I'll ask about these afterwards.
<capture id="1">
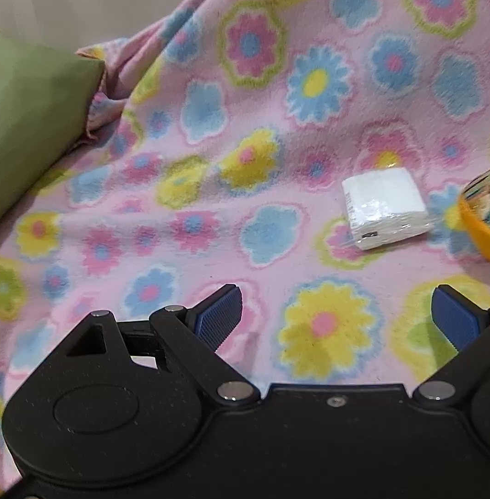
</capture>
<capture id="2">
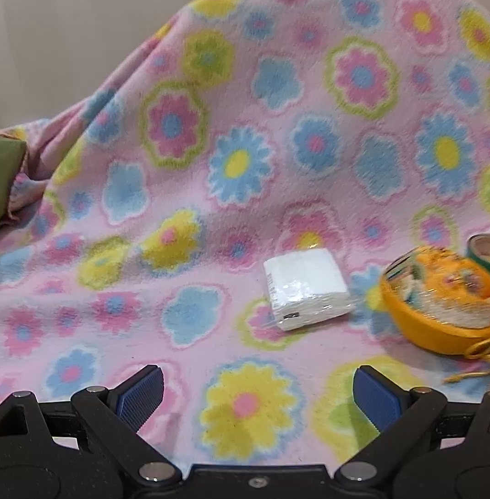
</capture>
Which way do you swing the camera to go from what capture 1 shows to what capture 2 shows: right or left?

right

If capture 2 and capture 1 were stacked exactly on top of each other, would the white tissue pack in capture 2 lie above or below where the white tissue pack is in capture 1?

below

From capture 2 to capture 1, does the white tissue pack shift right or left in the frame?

right

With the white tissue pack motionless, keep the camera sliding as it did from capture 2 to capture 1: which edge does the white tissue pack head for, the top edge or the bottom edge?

the top edge

